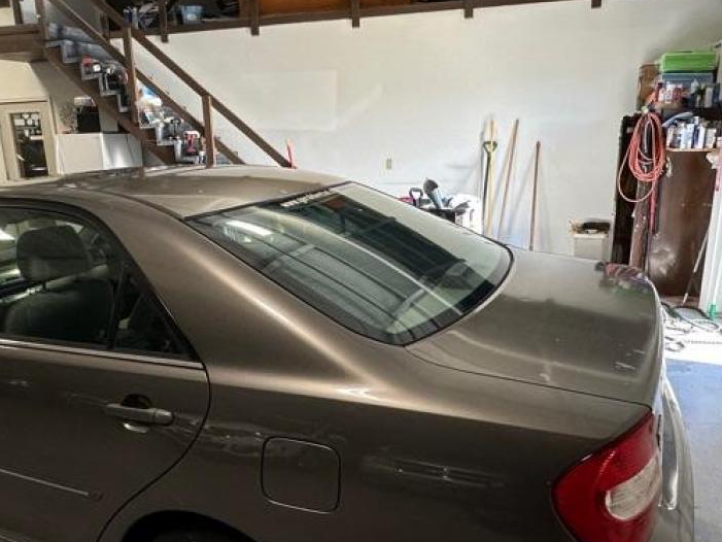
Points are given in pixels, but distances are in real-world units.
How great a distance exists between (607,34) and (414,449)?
20.6ft

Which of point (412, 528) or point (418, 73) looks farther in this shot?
point (418, 73)

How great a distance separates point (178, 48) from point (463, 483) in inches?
293

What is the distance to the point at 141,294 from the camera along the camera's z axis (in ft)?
4.95

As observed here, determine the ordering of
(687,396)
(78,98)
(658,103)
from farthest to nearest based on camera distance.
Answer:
(78,98) > (658,103) > (687,396)

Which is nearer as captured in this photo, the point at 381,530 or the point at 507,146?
the point at 381,530

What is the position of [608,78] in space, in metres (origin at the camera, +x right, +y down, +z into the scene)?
(2.53, -1.97, 6.43)

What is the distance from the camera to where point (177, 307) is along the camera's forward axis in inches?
56.7

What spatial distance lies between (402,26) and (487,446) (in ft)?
21.0

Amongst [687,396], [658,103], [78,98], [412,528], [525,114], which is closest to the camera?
[412,528]

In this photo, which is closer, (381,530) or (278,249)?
(381,530)

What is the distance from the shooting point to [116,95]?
722cm

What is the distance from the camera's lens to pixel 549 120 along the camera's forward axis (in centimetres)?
664

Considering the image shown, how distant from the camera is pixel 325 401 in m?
1.26

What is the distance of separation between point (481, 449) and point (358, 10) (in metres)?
6.50

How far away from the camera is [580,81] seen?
256 inches

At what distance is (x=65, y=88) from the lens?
8.04 metres

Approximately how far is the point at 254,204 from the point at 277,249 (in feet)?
0.87

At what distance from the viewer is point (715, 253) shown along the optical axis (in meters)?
4.89

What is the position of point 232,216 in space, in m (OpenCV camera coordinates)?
(-0.35, -0.15, 1.67)

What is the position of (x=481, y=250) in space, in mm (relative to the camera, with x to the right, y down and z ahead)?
(406, -66, 2111)

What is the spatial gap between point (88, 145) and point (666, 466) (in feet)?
23.9

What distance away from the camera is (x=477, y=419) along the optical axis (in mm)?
1179
